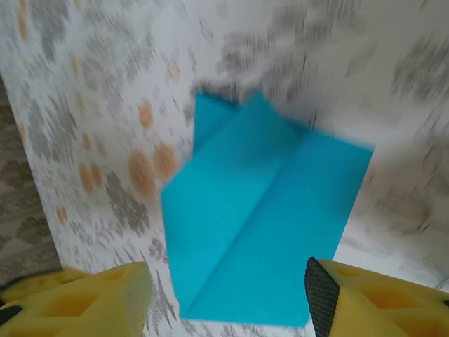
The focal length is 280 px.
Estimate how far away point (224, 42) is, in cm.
13.0
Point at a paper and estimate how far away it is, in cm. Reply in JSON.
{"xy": [261, 200], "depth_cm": 12.7}
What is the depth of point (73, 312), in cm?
7.0
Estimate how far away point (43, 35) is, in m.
0.32
